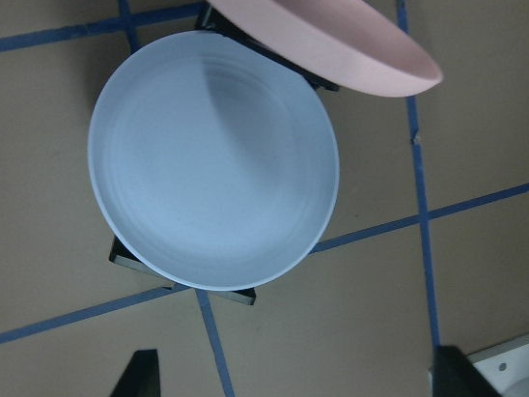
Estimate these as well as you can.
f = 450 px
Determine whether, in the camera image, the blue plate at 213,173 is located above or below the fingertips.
above
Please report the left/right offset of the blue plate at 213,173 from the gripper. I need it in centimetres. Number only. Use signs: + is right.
-5
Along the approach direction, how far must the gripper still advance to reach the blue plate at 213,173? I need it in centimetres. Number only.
22
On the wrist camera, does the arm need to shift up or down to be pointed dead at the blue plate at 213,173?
up
